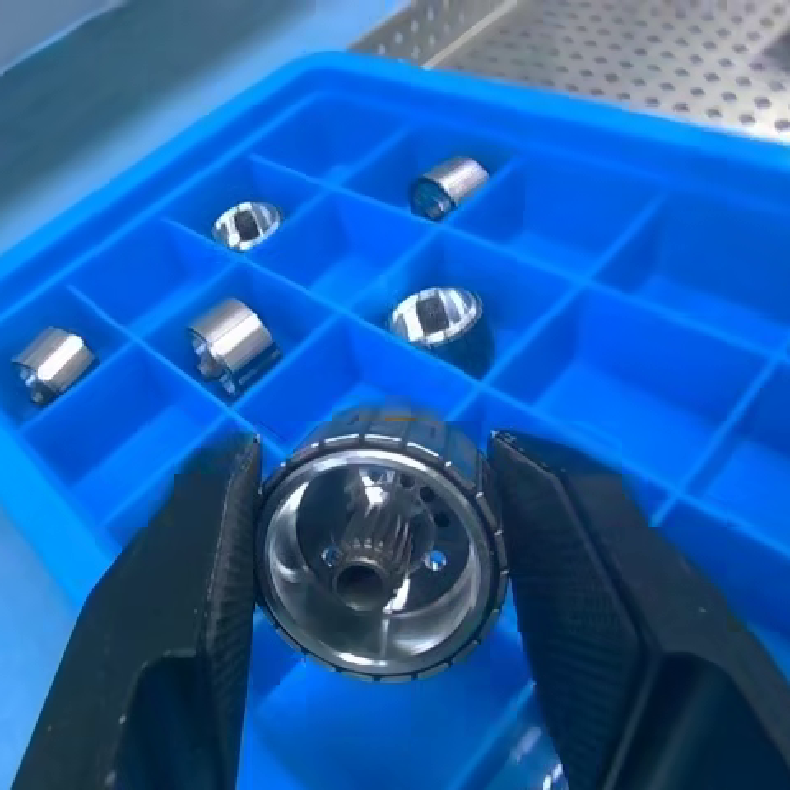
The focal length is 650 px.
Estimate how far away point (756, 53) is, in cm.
32.1
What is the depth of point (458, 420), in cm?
18.1
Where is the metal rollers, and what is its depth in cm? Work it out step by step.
Pixel: (379, 542)
Edges: (375, 407), (386, 680)
Apparent size = sqrt((386 - 375)**2 + (680 - 407)**2) = 273 px
Physical size ~ 4.2 cm
Distance from the camera = focal length * physical size / apparent size = 650 * 4.2 / 273 = 10.0 cm
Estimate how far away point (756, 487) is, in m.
0.176
